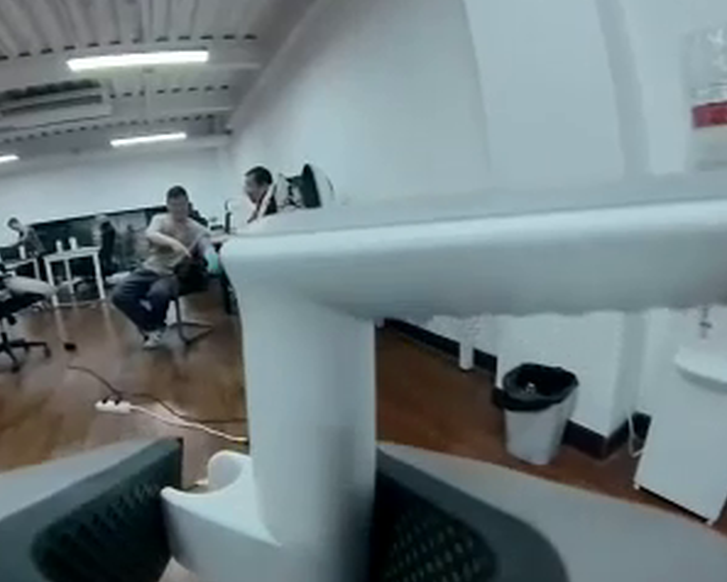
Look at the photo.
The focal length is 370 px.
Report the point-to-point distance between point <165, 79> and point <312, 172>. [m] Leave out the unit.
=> 3.69
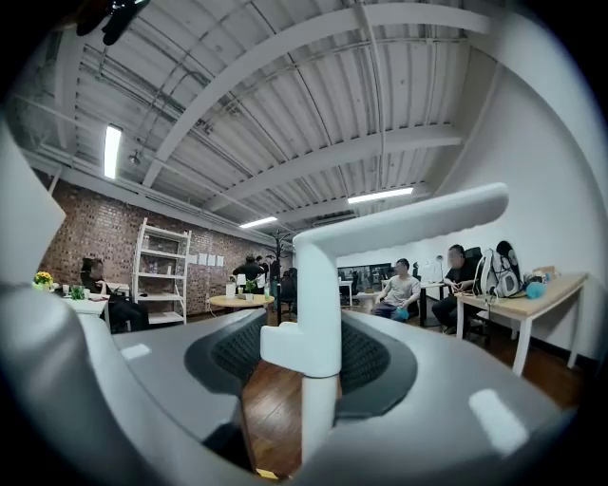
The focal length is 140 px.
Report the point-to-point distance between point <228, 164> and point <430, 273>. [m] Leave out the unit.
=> 4.33
